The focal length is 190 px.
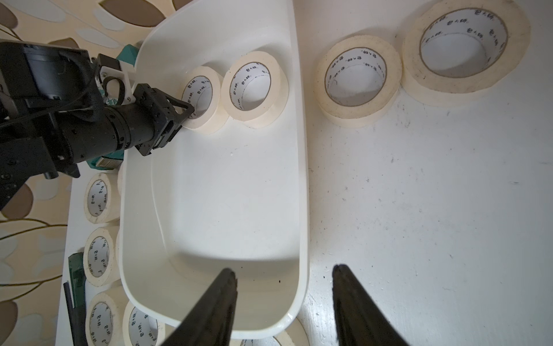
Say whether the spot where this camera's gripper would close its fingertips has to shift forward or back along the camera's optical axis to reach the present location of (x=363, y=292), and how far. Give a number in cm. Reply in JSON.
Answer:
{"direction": "back", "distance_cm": 1.9}

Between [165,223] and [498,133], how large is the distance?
0.544m

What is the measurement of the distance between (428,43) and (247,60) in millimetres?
273

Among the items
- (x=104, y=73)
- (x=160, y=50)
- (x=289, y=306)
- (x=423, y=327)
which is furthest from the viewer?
(x=160, y=50)

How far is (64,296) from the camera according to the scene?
522mm

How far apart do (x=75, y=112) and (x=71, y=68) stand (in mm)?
45

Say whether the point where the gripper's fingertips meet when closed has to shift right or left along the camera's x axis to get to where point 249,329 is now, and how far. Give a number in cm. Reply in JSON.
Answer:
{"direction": "left", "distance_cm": 3.4}

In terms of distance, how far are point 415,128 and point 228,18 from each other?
1.146ft

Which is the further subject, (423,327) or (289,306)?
(423,327)

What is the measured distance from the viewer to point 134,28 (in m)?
0.462

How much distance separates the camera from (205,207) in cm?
37.4

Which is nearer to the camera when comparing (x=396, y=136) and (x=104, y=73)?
(x=396, y=136)

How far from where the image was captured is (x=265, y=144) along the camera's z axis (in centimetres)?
34.3

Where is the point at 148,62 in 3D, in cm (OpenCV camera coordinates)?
(-25.6, -19.7, 38.0)

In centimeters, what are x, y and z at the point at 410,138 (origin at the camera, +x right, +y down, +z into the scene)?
(17.9, -4.0, 26.3)

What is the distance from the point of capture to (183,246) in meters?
0.381

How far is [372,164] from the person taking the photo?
0.276m

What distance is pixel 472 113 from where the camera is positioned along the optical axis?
24.2 centimetres

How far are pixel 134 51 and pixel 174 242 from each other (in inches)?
16.35

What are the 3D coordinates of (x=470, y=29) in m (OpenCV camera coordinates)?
(0.243, -0.166, 0.246)

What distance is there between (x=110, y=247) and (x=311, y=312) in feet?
1.448

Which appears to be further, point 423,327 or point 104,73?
point 104,73

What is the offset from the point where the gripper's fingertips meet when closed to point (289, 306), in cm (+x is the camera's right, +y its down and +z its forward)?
(1.0, 8.9, 11.8)

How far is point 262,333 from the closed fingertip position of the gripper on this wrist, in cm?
16.8

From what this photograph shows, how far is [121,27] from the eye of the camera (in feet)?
1.507

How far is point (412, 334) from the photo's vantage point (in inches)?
9.32

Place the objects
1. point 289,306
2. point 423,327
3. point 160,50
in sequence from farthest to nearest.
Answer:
point 160,50
point 423,327
point 289,306
